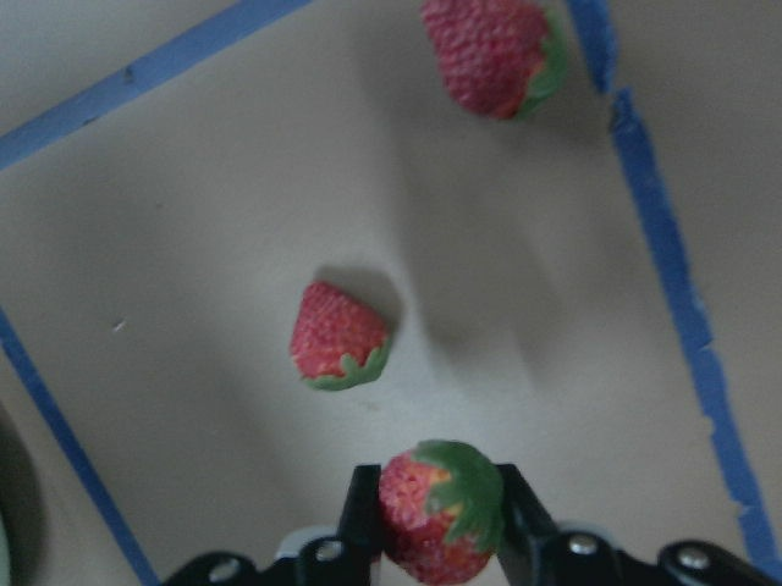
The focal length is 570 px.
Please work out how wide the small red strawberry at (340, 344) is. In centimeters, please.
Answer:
3.0 cm
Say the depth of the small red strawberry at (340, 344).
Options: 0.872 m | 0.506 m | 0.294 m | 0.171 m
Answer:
0.171 m
